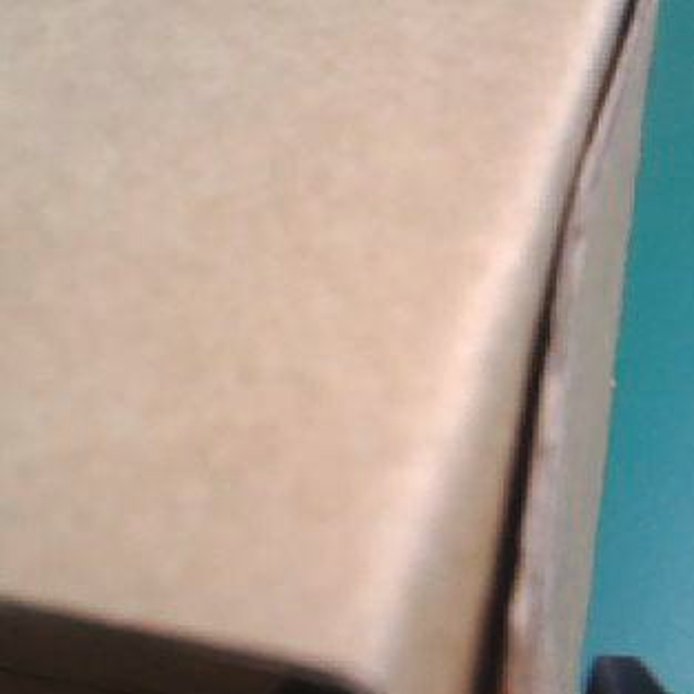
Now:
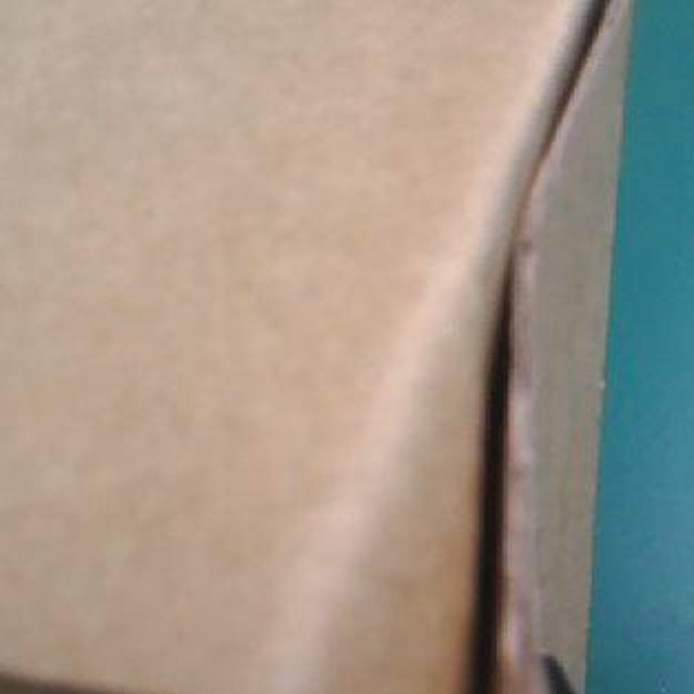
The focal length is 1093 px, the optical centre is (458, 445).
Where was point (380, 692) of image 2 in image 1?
moved
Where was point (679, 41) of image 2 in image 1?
[676, 289]
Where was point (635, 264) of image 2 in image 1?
[622, 520]
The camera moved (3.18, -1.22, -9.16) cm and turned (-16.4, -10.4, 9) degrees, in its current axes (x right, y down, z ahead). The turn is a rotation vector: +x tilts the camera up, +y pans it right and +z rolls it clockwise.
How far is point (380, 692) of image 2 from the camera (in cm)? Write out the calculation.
In image 1: it moved, so can't triangulate
Estimated depth ≈ 7.9 cm
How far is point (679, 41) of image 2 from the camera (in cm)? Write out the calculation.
In image 1: (676, 289)
Lens distortion: small
With the camera's turn undone = (676, 289) rotated by (16.4, 10.4, -9) degrees = (866, -129)
Shift in x = 866 - 679 = 187 px
Pixels from centre = 866 - 458 = 408 px
Depth = (focal length * move right - pixels from centre * move ahead) / shift = (1093 * 3.18 - 408 * (-9.16)) / 187 = (3475.74 - (-3737.28)) / 187 = 7213.02 / 187 = 38.6 cm
